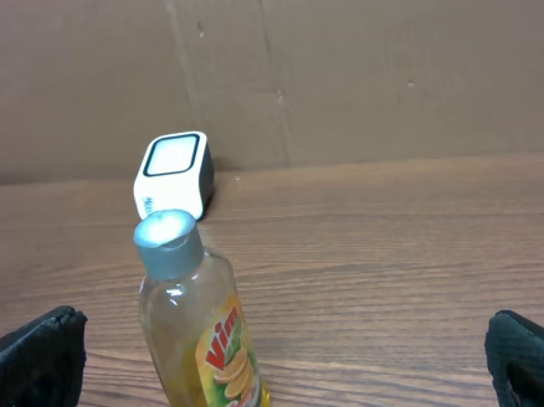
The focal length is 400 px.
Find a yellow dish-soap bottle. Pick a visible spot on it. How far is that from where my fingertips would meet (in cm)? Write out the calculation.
Where the fingertips would meet: at (293, 330), depth ≈ 9.5 cm
Yellow dish-soap bottle: at (191, 312), depth ≈ 21.2 cm
Forward = object depth - fingertip depth = 21.2 - 9.5 = 11.7 cm
Right of the fingertips ≈ -5.4 cm
Down from the fingertips ≈ 3.4 cm
Distance = sqrt(forward^2 + right^2 + down^2) = sqrt(11.7^2 + (-5.4)^2 + 3.4^2) = 13.3 cm
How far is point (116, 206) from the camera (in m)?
0.62
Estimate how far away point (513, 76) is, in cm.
53.6
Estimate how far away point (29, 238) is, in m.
0.57
